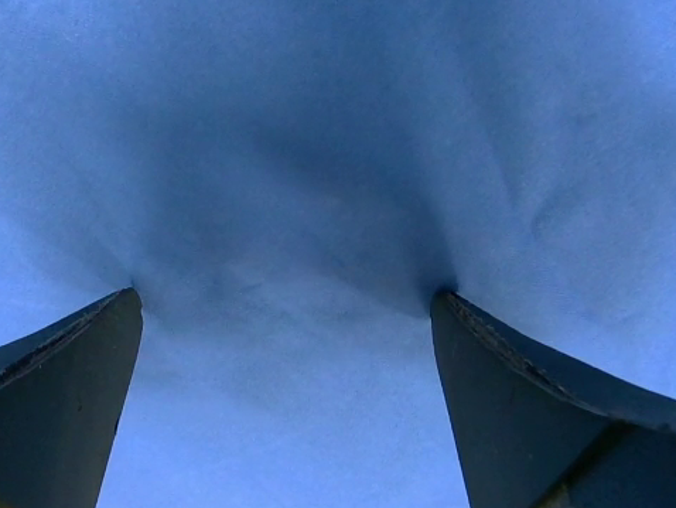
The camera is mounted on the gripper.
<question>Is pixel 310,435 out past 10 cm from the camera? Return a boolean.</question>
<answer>True</answer>
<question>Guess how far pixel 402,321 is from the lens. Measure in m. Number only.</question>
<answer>0.156</answer>
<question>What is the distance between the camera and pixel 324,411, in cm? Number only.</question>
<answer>18.0</answer>
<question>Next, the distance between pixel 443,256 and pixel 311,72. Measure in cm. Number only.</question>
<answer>5.7</answer>
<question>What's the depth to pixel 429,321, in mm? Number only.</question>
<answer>155</answer>
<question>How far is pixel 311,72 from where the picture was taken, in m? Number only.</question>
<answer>0.115</answer>
